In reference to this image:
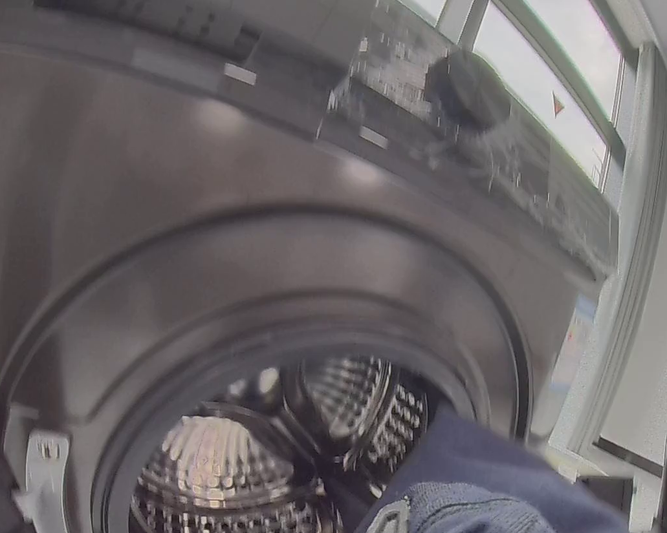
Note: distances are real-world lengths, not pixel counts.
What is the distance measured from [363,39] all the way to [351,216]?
100mm

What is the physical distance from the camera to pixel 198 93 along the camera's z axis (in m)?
0.152

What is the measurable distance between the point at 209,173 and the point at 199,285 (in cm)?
5.4

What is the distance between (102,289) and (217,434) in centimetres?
40.5

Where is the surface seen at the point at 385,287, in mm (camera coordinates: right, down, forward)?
(32, 13, 213)

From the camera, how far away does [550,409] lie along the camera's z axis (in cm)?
30.5

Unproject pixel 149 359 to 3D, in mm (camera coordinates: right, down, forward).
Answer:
(-96, 43, 162)

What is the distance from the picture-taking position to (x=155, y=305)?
0.532 ft

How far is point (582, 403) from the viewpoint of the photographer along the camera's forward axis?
138.4cm

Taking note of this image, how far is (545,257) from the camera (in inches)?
10.17

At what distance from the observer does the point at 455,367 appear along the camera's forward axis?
0.238 metres

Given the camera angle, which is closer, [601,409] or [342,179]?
[342,179]

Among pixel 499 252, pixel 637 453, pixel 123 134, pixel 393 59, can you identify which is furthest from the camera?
pixel 637 453

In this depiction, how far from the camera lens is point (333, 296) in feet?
0.655

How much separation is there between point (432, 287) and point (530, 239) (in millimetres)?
103

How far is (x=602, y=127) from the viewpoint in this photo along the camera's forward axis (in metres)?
1.550

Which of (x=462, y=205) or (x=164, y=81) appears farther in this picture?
(x=462, y=205)

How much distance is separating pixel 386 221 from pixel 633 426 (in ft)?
8.326

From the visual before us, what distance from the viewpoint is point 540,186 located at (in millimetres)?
239

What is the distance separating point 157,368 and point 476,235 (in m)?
0.215

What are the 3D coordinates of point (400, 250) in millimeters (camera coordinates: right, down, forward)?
(42, -10, 210)

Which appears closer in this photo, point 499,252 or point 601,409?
point 499,252

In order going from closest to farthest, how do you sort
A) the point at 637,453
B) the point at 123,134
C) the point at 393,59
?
the point at 123,134 < the point at 393,59 < the point at 637,453
